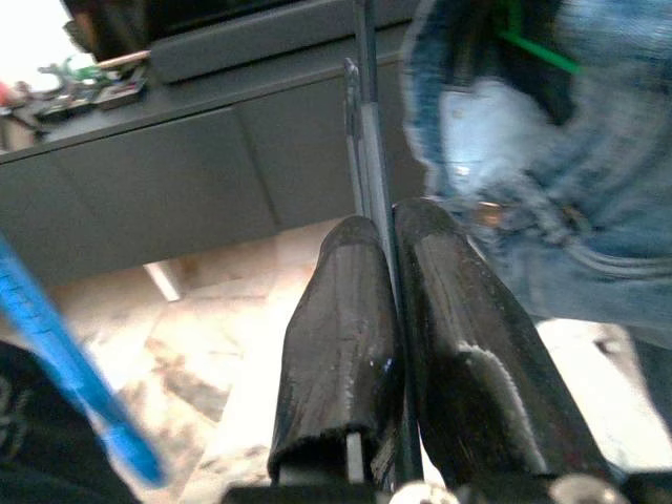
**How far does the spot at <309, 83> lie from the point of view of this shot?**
That's 78.9 centimetres.

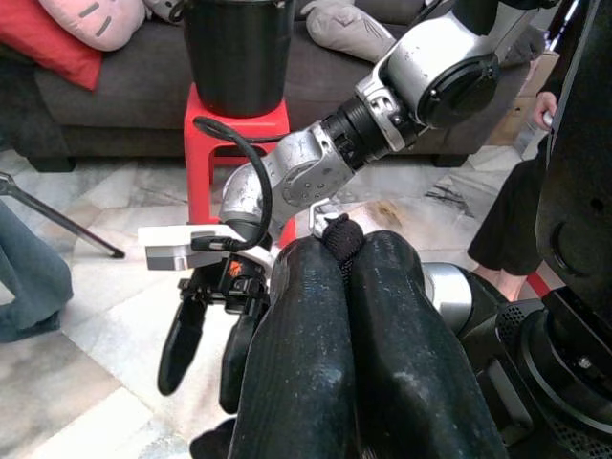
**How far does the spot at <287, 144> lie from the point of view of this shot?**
That's 33.9 centimetres.

